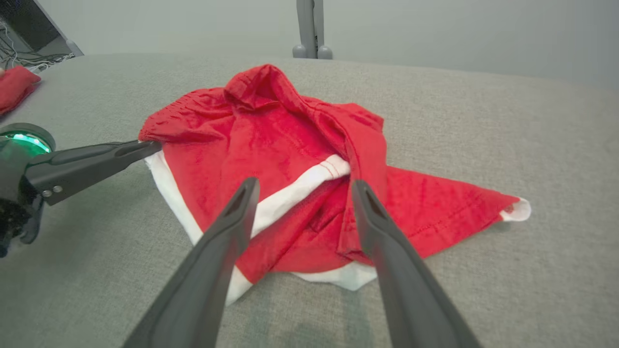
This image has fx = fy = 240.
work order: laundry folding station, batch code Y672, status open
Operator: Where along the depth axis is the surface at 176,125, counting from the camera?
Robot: 18.1 centimeters
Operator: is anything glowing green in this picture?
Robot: yes, there's a green light glowing at the left.
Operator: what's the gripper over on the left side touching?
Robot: it's touching the corner of a red piece of clothing with white trim.
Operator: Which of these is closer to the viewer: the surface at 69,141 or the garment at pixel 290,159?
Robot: The garment at pixel 290,159
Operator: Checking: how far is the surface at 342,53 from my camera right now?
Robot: 60.7 centimeters
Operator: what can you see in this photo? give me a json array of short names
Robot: ["red garment with white trim", "gripper fingers in the foreground", "second gripper on the left", "grey surface", "pale wall", "red item at the left edge", "cables", "grey metal posts"]
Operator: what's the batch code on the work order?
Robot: Y672
